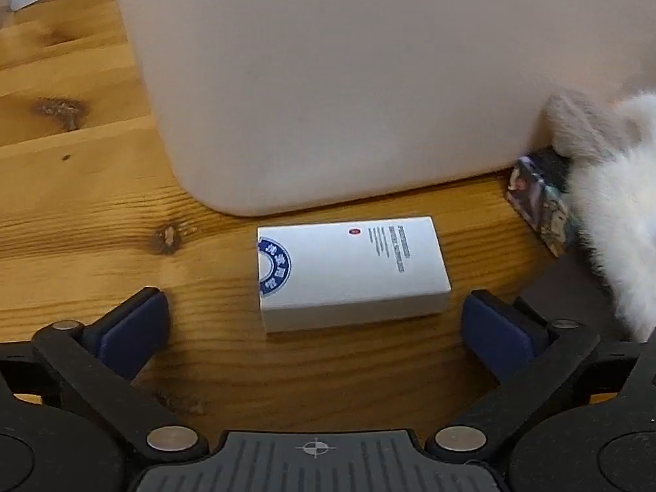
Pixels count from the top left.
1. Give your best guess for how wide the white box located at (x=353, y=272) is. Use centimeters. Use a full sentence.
Width-wise, the white box located at (x=353, y=272) comes in at 3.4 cm.
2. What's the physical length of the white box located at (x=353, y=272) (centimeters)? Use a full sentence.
Tip to tip, the white box located at (x=353, y=272) measures about 5.9 cm.
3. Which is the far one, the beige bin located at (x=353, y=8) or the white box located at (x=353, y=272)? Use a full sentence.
Of the beige bin located at (x=353, y=8) and the white box located at (x=353, y=272), the one farther from the camera is the white box.
